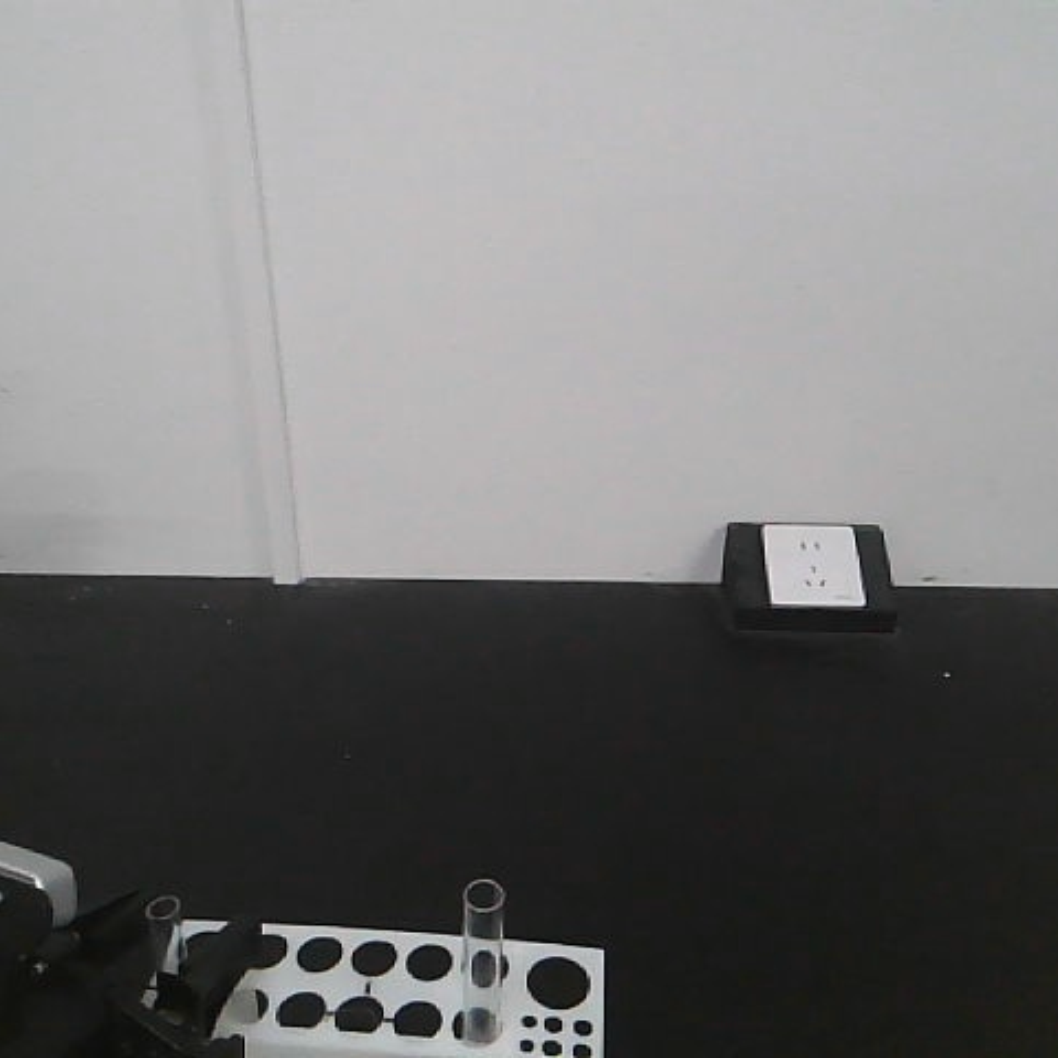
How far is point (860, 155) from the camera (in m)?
0.917
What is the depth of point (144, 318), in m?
0.996
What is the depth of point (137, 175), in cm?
94.3
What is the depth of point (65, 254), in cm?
97.2
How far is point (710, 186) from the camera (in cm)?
92.3
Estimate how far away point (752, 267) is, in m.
0.952
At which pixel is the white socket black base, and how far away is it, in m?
(827, 578), 0.996 m
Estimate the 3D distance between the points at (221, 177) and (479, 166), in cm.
22.3
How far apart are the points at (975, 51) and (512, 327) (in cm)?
44.0
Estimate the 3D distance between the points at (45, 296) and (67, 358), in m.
0.058
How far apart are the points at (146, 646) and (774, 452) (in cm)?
60.4
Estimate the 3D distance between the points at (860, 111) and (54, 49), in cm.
67.1
